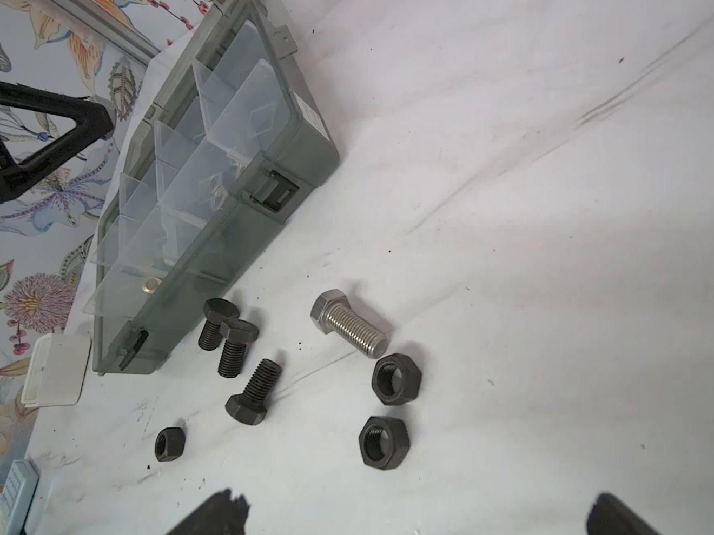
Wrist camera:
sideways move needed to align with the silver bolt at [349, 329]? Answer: Looks like 3.2 cm to the left.
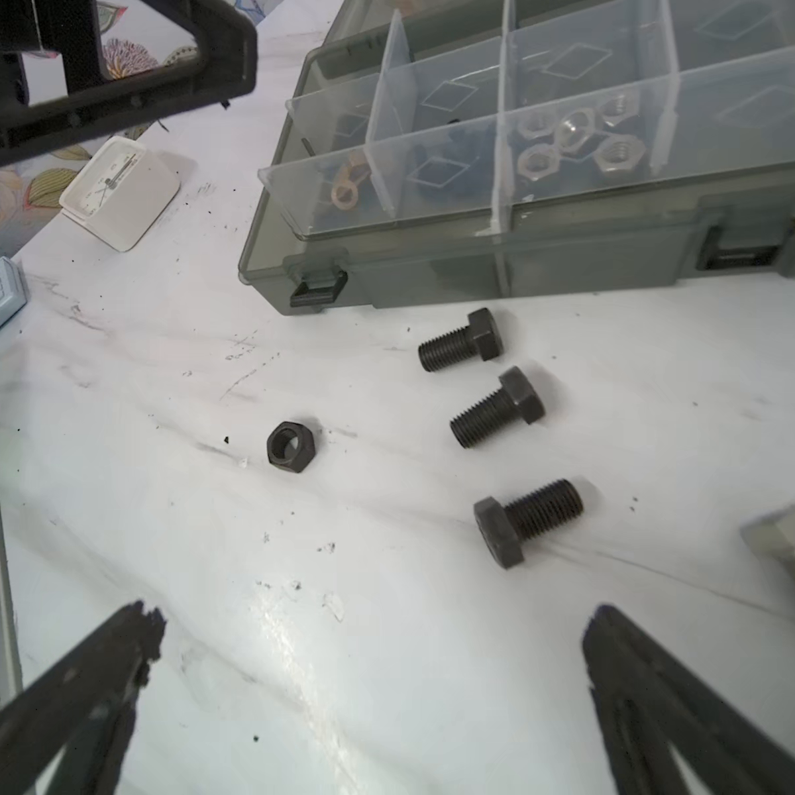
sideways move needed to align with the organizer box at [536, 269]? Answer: Looks like 8.6 cm to the right.
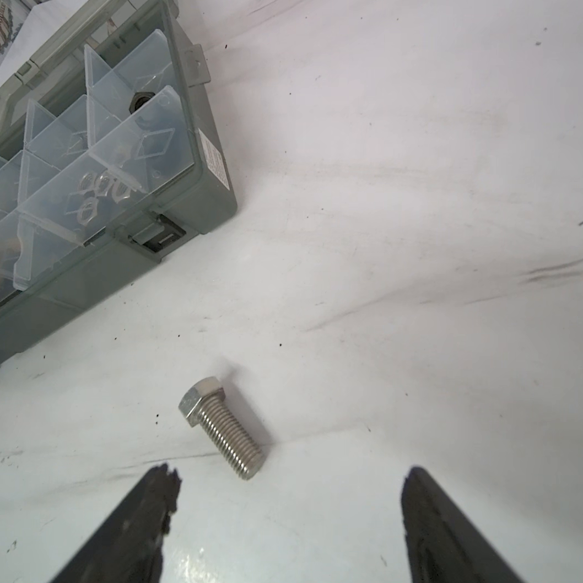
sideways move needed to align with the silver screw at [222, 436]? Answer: Looks like 2.8 cm to the left.
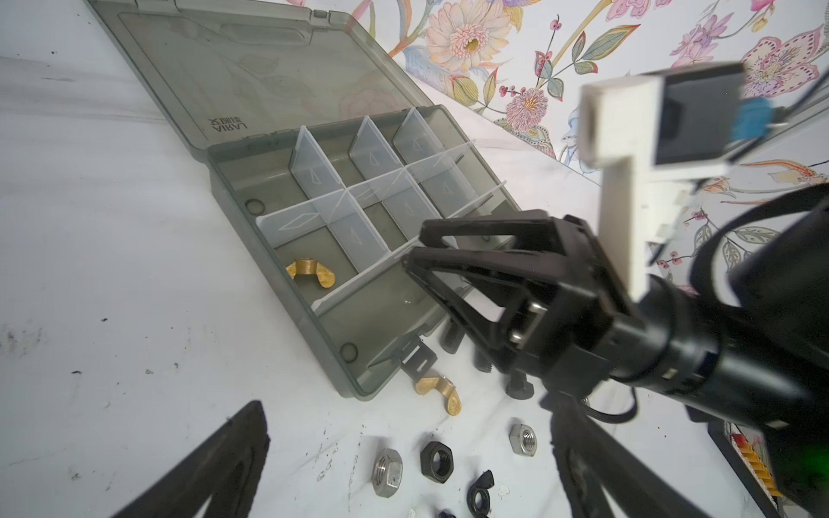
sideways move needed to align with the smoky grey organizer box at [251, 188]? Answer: Looks like 13.6 cm to the left.
